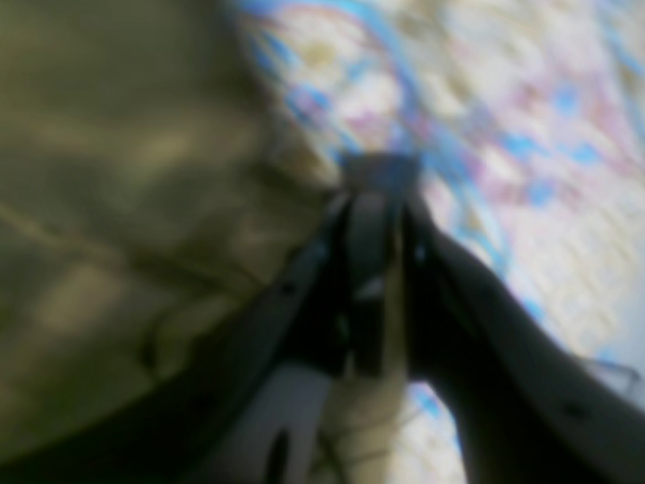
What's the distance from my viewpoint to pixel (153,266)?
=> 17.4 centimetres
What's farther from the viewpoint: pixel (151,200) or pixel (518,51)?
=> pixel (518,51)
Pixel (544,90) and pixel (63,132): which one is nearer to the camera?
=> pixel (63,132)
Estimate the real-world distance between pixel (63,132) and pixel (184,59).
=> 4.9 centimetres
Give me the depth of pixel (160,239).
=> 17.1 centimetres
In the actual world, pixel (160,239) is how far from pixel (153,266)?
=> 1.1 centimetres
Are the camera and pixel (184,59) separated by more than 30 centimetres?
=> no
